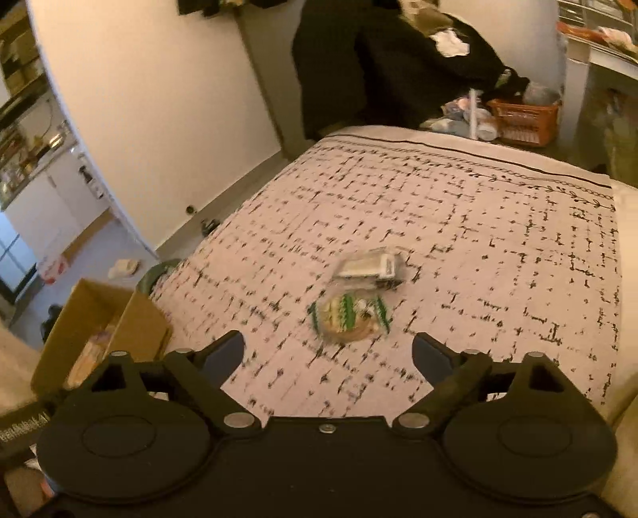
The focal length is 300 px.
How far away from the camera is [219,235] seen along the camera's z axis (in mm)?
468

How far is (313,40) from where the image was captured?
1.675ft

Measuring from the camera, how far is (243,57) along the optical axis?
120.9 cm

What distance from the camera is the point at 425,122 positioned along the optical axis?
53.8 centimetres

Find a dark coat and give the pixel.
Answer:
(383, 60)

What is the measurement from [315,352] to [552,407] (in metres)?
0.255

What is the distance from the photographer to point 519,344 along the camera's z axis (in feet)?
0.712

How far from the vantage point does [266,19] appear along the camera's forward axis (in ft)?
3.290

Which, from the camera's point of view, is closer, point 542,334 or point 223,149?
point 542,334

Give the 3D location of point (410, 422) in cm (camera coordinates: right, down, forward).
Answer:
(1.8, 3.4, 5.5)

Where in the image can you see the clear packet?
(371,267)

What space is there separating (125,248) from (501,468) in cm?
189.8

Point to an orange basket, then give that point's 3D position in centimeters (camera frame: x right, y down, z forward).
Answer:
[522,118], at (35.5, -26.4, 41.0)

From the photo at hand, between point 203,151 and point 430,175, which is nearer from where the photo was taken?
point 430,175

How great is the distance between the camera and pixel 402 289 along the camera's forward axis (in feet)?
1.018

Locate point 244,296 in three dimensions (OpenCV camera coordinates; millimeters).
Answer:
(-106, 42, 370)

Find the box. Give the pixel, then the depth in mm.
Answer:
(100, 331), 346 mm

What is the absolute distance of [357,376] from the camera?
0.256m

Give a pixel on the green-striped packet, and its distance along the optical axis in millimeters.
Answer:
[351, 317], 286 millimeters

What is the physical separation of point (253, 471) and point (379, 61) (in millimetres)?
596

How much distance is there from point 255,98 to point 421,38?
1144 millimetres

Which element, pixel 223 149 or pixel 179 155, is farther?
pixel 223 149
